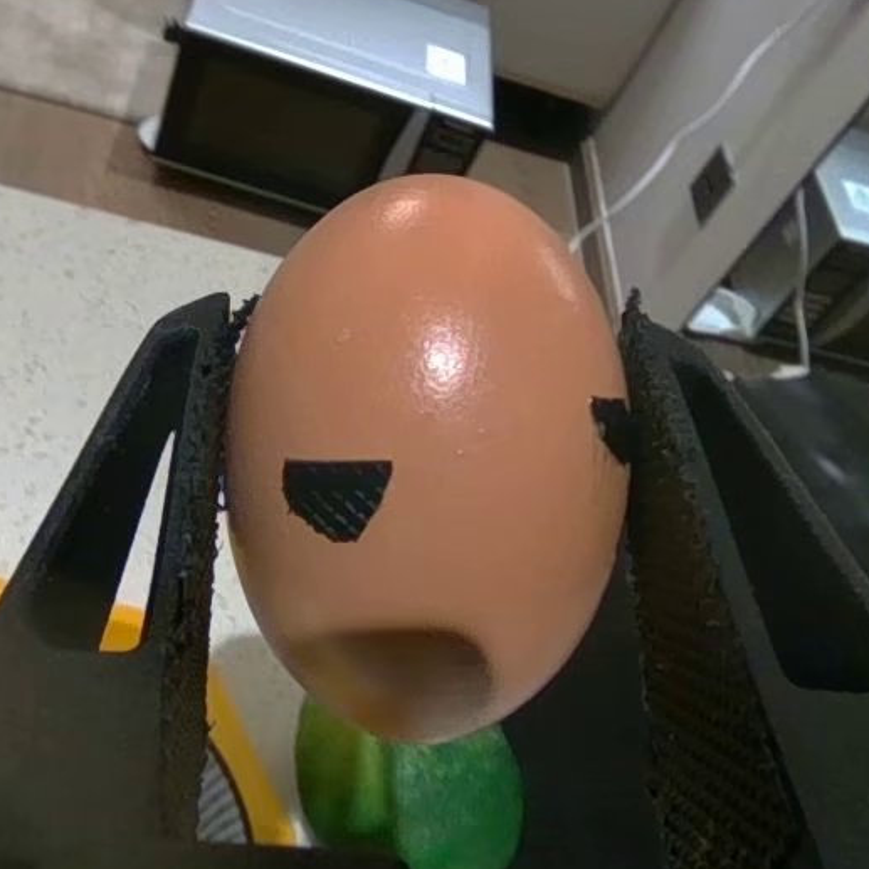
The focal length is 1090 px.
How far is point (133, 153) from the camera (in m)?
1.720
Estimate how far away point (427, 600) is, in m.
0.094
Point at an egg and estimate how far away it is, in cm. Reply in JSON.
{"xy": [426, 452], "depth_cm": 9.2}
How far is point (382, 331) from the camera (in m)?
0.095
